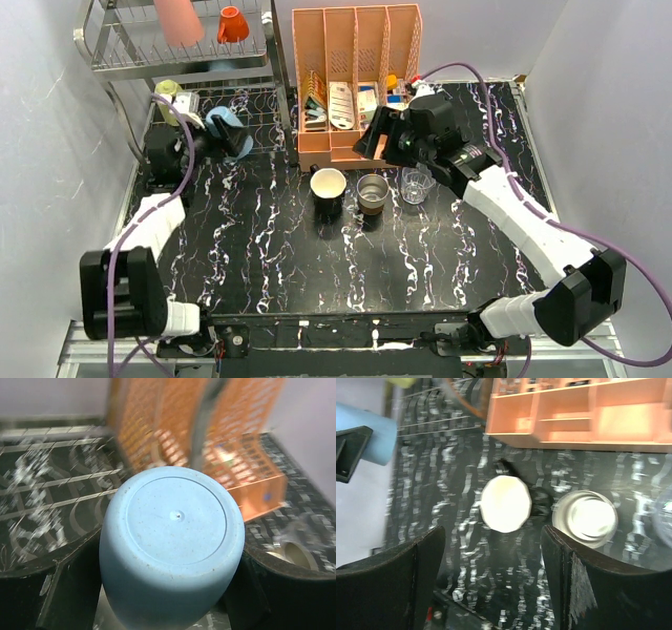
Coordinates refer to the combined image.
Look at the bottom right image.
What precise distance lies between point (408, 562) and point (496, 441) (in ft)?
1.308

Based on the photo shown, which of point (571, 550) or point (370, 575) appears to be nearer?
point (370, 575)

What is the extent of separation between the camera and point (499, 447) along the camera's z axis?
44.5 cm

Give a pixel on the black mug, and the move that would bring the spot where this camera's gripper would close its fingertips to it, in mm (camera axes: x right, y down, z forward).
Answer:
(541, 502), offset (77, -23, 235)

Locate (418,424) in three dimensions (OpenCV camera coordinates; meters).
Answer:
(-0.253, -0.239, 0.605)

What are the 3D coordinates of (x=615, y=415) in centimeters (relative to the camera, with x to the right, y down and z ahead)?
(16.4, -13.4, 30.2)

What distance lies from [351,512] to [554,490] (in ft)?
2.118

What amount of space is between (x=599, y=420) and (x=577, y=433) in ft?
0.135

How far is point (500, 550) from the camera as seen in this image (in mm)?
439

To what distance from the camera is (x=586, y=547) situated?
98 mm

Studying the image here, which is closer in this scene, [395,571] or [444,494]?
[395,571]

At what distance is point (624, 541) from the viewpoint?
0.315 meters

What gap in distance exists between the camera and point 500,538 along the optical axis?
440 mm

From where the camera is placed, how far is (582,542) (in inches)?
11.86

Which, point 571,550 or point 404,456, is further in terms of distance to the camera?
point 404,456

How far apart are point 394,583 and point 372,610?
1.3 cm

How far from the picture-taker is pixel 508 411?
14.83 inches

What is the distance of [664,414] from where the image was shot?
11.25 inches
